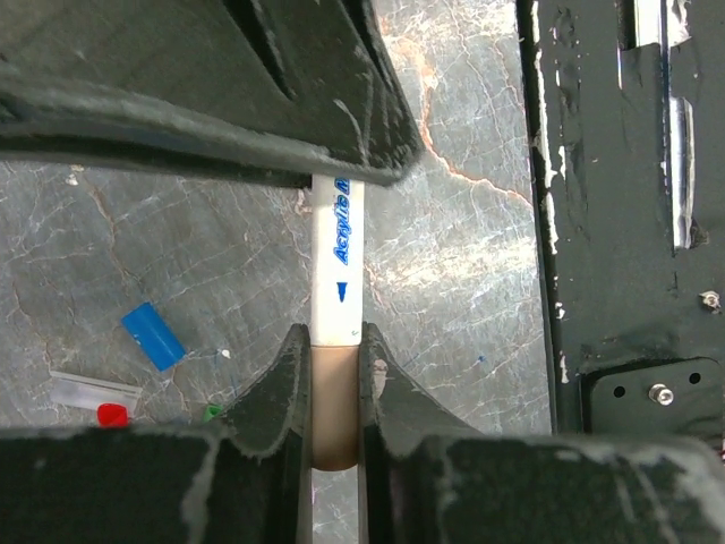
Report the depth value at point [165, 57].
Maybe 6 cm.
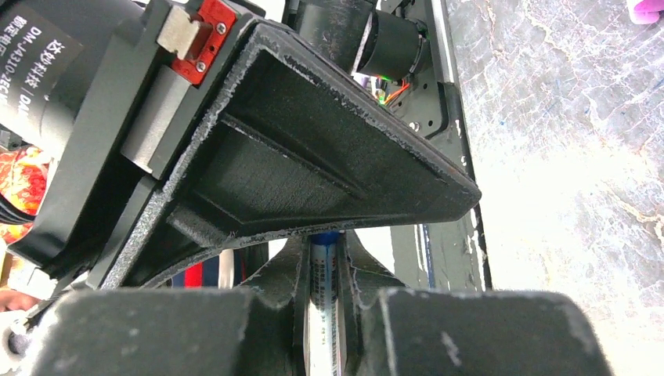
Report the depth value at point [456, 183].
Maybe 10 cm.
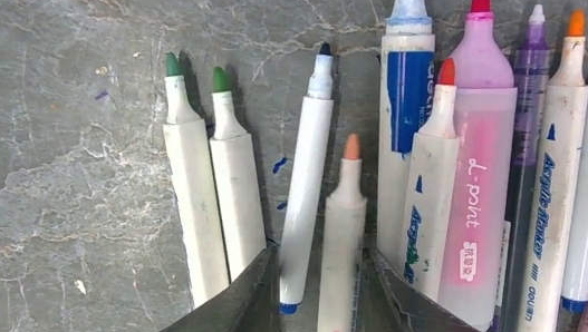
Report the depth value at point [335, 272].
Maybe 15 cm.
